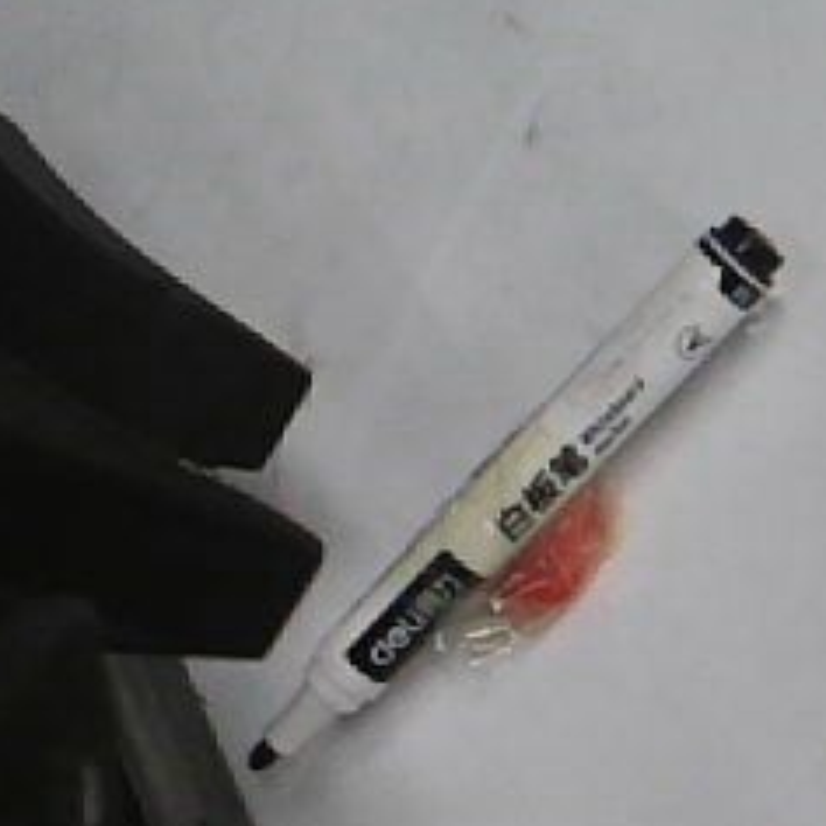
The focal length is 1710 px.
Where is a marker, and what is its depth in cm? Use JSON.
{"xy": [719, 281], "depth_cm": 29.4}
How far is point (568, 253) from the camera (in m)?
0.343
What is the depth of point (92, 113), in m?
0.443
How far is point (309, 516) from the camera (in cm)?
35.6
